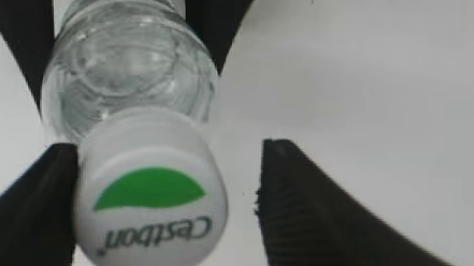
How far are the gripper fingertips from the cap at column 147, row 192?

1.3 centimetres

